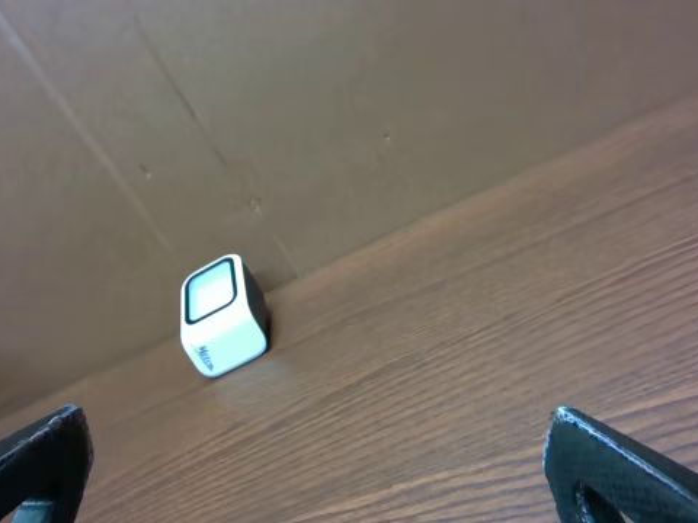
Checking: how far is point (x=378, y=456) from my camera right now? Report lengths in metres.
0.333 metres
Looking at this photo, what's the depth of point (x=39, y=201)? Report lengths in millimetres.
618 millimetres
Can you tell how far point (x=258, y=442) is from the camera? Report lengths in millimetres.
407 millimetres
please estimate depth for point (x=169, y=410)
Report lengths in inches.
20.7 inches
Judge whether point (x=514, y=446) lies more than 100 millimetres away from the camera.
yes
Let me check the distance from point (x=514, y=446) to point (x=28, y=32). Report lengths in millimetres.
657 millimetres
